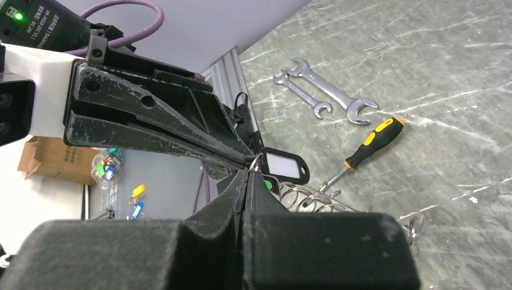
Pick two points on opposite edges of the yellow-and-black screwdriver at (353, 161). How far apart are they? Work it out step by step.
Physical size: about 16.5 cm
Endpoints: (319, 193), (400, 119)
Apparent size = sqrt((400 - 319)^2 + (193 - 119)^2) = 110 px
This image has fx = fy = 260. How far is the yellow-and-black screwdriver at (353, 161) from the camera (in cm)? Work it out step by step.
Depth = focal length * physical size / apparent size = 260 * 16.5 / 110 = 39.0 cm
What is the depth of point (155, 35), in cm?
61.8
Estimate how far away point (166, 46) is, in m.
0.657
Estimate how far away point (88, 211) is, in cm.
242.1
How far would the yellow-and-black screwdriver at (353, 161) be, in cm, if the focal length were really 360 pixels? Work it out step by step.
Depth = focal length * physical size / apparent size = 360 * 16.5 / 110 = 54.0 cm
